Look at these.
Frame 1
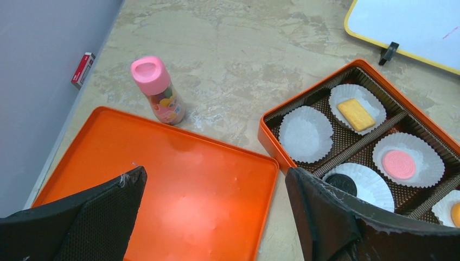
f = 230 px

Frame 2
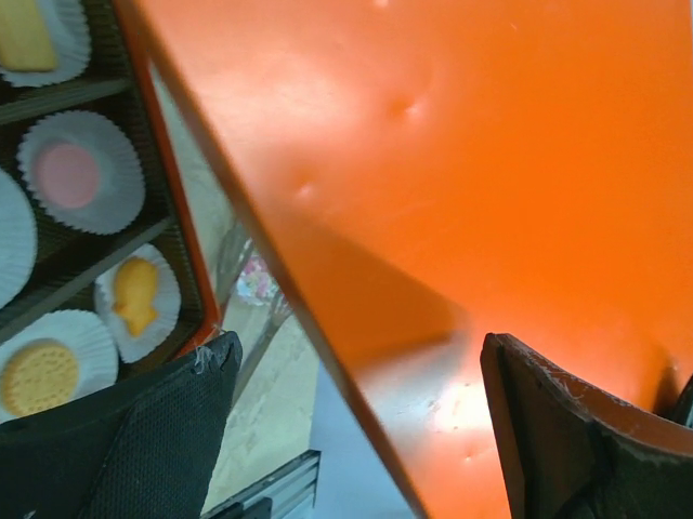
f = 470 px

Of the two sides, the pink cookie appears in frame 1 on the right.
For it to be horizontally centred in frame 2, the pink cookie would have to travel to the right.
